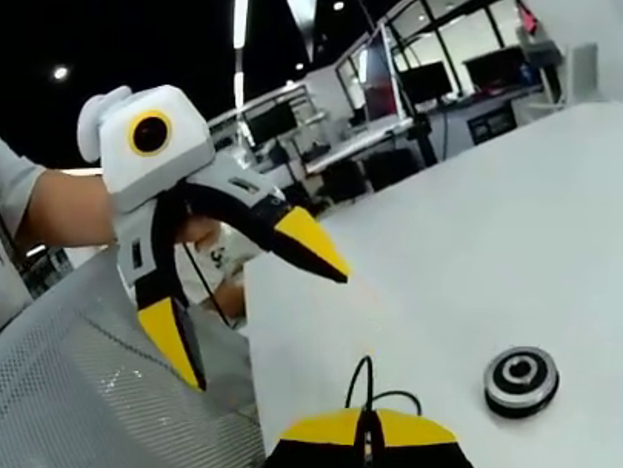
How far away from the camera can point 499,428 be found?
12.9 centimetres

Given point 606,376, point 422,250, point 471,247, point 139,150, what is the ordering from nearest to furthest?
1. point 606,376
2. point 139,150
3. point 471,247
4. point 422,250

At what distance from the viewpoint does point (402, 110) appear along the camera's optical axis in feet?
2.173

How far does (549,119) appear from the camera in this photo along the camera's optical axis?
690 mm

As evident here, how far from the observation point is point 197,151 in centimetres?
20.5

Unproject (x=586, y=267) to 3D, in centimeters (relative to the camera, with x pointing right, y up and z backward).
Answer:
(22.1, -2.6, -19.3)

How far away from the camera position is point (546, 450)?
0.101 meters

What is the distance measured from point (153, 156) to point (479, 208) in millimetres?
379

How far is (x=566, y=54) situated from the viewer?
1017 mm

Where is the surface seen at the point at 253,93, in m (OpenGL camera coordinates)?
(-1.000, 2.226, -4.796)

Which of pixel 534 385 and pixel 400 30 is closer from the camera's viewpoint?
pixel 534 385

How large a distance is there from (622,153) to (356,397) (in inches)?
20.79

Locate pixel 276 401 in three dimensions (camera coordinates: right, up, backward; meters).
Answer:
(-0.033, -0.133, -0.237)

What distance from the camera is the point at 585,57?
103.7cm

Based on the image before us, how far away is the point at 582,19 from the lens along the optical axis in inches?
46.31

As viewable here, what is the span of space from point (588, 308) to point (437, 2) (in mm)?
4047

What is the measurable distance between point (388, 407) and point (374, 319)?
0.103 m

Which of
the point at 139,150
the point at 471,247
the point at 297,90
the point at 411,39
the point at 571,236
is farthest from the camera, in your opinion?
the point at 297,90

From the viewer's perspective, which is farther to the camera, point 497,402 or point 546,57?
point 546,57

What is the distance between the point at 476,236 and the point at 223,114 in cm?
507.2

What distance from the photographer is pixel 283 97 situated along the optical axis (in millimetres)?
4579

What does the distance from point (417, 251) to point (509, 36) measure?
3301mm
